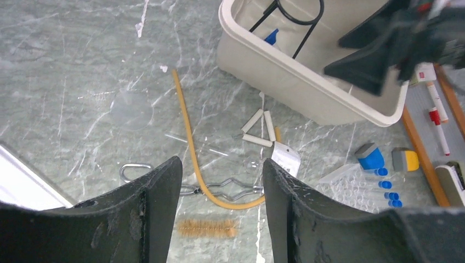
> When the white packet located at column 285, row 158 is spotted after the tan rubber tube located at column 191, row 145 during a straight side-to-side glance across the photo, toward which side, left or right, is the glance moving?
A) left B) right
B) right
> Which would be the incorrect pick if the instruction was 'take the one on the left in this view', the brown brush located at column 208, row 227 or the white packet located at column 285, row 158?
A) the white packet B) the brown brush
A) the white packet
> In the camera view, is neither 'the gripper is left of the white triangle located at column 257, row 130' nor 'the white triangle located at column 257, row 130 is right of the gripper' false?
A) no B) yes
B) yes
